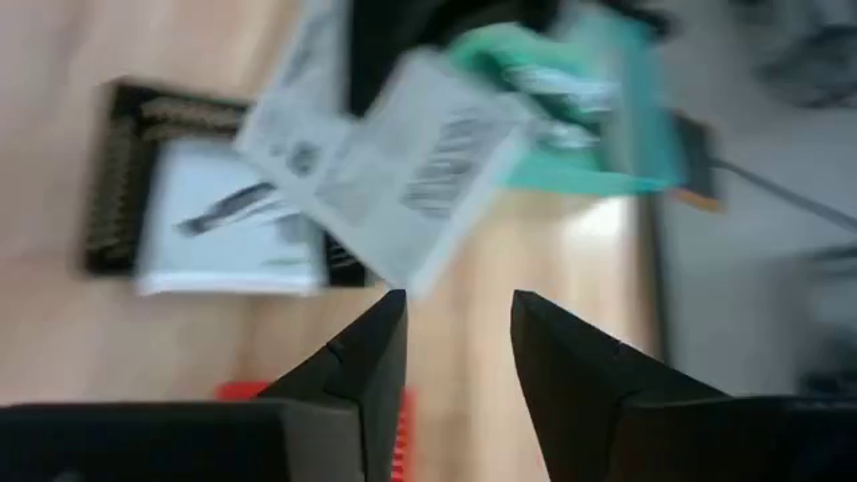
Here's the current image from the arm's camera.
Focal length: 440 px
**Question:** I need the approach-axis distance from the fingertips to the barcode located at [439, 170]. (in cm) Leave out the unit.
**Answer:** 8.0

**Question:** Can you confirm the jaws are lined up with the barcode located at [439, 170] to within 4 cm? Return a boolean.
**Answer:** true

